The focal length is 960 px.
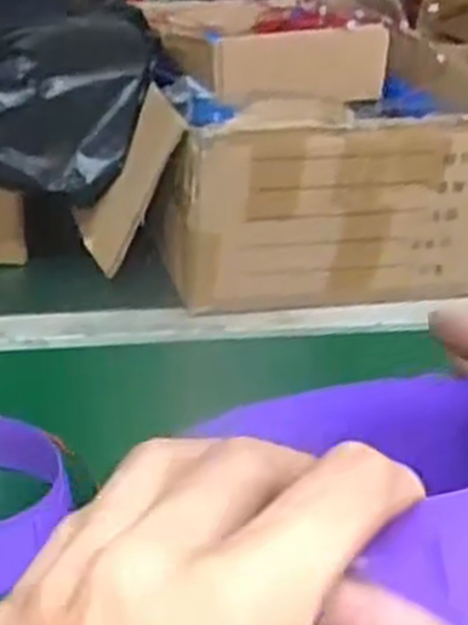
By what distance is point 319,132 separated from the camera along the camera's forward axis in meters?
0.798

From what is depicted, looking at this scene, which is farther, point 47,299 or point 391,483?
point 47,299

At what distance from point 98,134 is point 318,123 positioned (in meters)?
0.186

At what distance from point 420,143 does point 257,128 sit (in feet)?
0.451

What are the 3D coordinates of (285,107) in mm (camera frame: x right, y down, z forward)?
(39, -159, 794)

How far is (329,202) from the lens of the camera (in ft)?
2.701

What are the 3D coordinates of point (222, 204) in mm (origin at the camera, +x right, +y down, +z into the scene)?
(-11, -87, 808)

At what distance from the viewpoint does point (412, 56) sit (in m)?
0.996

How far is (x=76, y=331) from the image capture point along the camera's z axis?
31.88 inches

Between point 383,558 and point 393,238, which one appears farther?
point 393,238

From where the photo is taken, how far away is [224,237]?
2.689 ft

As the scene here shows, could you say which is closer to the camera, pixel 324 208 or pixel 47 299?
pixel 324 208

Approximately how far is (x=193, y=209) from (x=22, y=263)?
0.674 feet

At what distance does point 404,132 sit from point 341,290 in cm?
13.9

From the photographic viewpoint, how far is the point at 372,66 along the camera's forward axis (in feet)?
3.179

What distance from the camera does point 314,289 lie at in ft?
2.793

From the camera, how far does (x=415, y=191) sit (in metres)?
0.850

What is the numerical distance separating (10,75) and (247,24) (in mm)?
367

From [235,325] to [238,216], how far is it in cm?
9.4

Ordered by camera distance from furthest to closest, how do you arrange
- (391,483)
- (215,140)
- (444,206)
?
(444,206)
(215,140)
(391,483)

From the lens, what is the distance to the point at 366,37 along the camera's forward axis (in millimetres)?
949

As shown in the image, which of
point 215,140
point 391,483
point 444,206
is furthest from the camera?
point 444,206

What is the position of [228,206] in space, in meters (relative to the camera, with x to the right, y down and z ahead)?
(-0.006, -0.085, 0.809)
